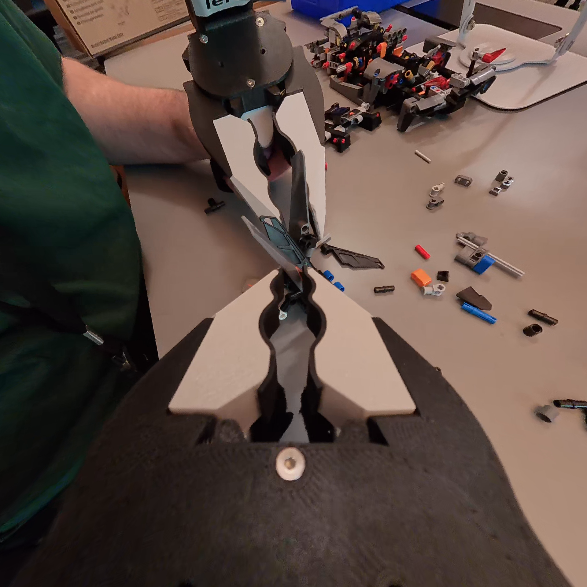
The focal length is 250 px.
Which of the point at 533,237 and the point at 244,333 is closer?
the point at 244,333

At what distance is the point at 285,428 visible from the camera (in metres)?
0.17

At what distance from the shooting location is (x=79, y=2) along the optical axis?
47.6cm

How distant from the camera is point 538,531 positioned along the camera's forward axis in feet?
0.44

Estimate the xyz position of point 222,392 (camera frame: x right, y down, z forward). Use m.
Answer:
(-0.019, 0.027, 0.067)

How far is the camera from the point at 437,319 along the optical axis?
0.636 feet

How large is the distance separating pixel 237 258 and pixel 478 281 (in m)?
0.22

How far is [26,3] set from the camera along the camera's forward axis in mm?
645

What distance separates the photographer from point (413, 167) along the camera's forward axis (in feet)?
0.91

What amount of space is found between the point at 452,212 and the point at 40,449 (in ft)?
1.28

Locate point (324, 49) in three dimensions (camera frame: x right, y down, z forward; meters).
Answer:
(0.050, -0.395, 0.399)

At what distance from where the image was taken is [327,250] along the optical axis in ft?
0.76

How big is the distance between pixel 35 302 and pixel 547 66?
61.7cm

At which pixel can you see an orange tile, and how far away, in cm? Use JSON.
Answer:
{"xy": [421, 277], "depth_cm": 20.5}

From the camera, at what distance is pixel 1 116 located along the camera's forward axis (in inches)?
6.00

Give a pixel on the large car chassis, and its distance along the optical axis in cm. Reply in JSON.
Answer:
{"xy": [397, 73], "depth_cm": 29.9}

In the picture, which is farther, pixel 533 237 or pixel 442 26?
pixel 442 26

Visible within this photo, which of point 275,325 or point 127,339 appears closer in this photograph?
point 275,325

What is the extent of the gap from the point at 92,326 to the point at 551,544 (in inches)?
12.27
